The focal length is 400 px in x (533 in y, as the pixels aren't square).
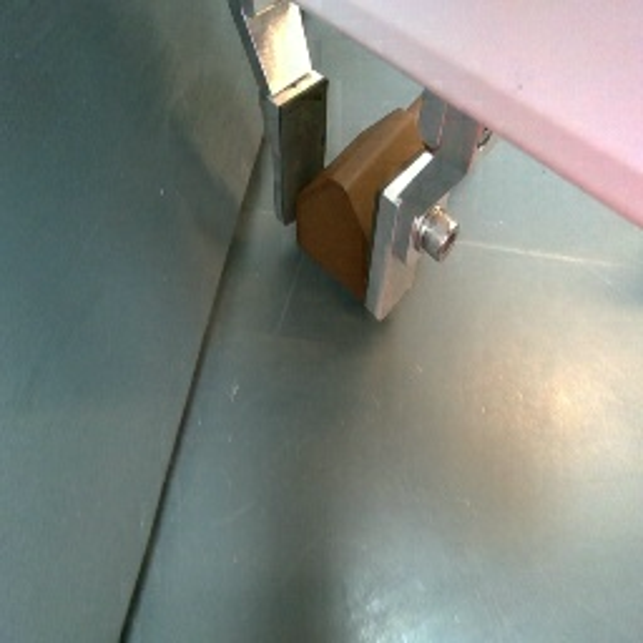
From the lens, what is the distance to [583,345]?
0.485 ft

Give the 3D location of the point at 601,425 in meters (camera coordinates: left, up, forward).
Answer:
(-0.099, -0.026, 0.134)

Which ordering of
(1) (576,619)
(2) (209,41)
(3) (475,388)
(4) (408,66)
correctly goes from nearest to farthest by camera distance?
(4) (408,66)
(1) (576,619)
(3) (475,388)
(2) (209,41)

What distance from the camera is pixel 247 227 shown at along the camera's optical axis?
0.558 ft

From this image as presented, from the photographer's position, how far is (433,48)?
6.3 centimetres

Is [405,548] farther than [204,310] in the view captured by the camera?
No

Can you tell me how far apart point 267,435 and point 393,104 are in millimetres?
153

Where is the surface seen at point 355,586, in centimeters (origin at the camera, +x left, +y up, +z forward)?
(-1.2, -5.6, 11.2)

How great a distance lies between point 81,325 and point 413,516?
105mm

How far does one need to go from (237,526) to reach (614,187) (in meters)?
0.11

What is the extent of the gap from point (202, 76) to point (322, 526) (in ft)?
0.45

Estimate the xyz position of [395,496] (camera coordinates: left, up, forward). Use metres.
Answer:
(-0.026, -0.040, 0.123)

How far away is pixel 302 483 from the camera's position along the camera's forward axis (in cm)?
12.4

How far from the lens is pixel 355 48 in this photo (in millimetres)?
234

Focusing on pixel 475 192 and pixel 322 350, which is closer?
pixel 322 350

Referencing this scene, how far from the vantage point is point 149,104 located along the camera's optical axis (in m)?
0.14

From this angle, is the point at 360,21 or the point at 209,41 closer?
the point at 360,21

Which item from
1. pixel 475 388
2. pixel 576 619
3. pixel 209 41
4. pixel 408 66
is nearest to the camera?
pixel 408 66

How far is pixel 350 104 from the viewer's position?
210 mm

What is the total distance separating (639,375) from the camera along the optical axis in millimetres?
143

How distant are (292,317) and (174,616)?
3.22 inches

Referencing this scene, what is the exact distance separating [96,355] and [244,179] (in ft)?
0.28

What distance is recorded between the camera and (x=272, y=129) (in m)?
0.13
